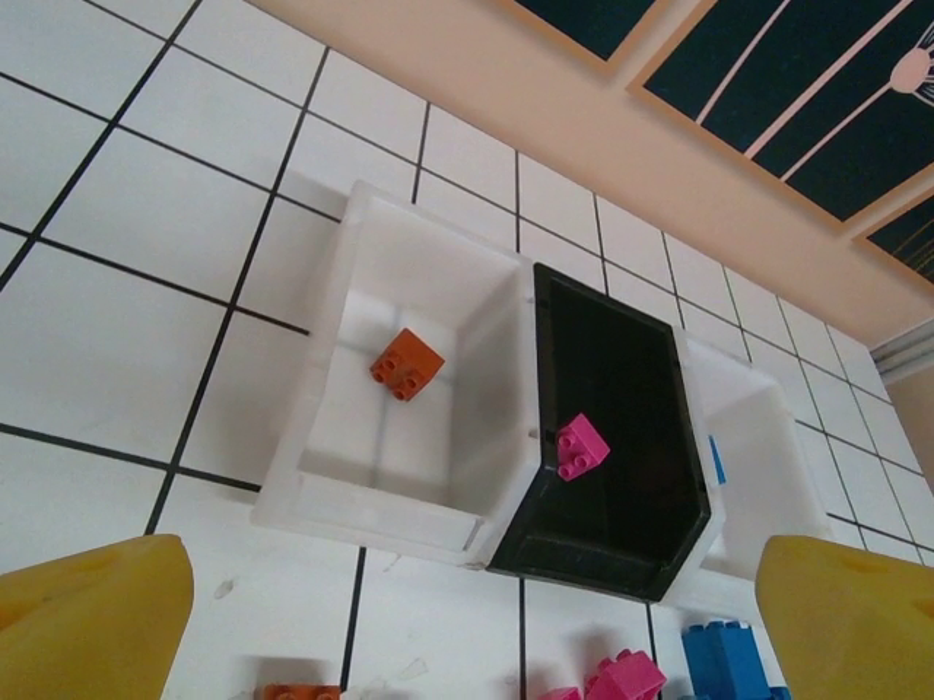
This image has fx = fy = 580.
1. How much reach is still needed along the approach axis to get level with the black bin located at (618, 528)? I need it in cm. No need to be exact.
22
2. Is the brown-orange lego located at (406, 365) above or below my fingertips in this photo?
Above
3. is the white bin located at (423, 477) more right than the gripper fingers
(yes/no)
No
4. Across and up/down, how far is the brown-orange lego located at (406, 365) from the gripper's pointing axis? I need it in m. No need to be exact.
0.04 to the left / 0.08 down
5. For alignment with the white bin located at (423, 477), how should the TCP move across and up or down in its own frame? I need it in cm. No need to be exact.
3 to the left / 14 down
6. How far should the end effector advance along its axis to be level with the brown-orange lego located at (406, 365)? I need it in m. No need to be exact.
0.23
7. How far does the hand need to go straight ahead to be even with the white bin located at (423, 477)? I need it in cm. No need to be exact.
20
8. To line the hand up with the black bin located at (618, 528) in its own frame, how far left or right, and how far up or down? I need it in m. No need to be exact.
0.10 to the right / 0.20 down
